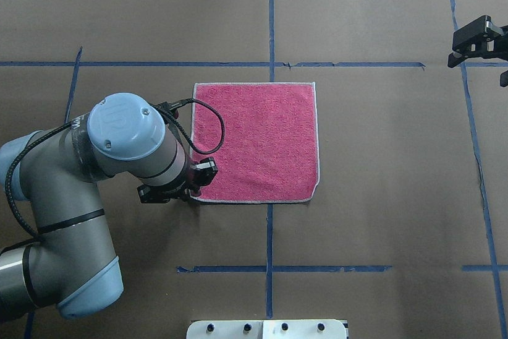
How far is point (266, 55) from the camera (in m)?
0.903
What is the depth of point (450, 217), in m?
0.790
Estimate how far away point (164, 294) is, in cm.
73.8
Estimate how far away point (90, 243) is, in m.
0.496
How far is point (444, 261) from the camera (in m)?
0.763
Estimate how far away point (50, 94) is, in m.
0.866
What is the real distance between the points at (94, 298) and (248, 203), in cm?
34.6
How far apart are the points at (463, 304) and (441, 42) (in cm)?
51.4
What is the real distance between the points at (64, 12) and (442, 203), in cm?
86.9
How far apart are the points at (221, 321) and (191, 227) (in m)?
0.167
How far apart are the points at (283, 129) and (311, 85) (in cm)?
11.2
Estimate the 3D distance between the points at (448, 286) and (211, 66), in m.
0.608
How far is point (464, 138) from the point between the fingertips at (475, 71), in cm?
22.5
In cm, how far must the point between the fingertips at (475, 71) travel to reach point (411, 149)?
22.5
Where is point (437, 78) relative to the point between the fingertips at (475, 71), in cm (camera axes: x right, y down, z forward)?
2.6, -1.0, 23.4
